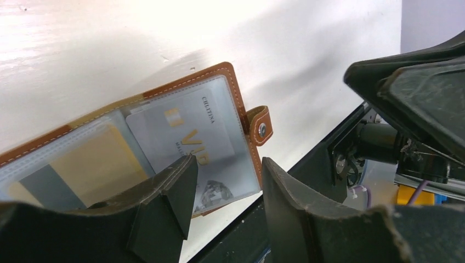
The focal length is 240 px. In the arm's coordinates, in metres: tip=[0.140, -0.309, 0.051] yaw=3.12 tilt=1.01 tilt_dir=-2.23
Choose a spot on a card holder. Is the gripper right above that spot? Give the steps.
Card holder: at (108, 150)
Spot straight below the gripper: (212, 156)
Error right in the picture ~ -0.059 m
Error up in the picture ~ 0.010 m
Picture right, in the arm's axes = (cos(yaw), sin(yaw)) = (cos(3.12), sin(3.12)) = (-1.000, 0.022)
Picture up, in the arm's axes = (-sin(yaw), cos(yaw)) = (-0.022, -1.000)
Move = error right * picture right + error up * picture up = -0.059 * (-1.000, 0.022) + 0.010 * (-0.022, -1.000) = (0.059, -0.011) m
Goal = tip + move = (0.140, -0.309) + (0.059, -0.011) = (0.199, -0.320) m
Length of the move = sqrt(0.059**2 + (-0.011)**2) = 0.060 m
Lined up (within 0.02 m)? 0.060 >= 0.02, so no
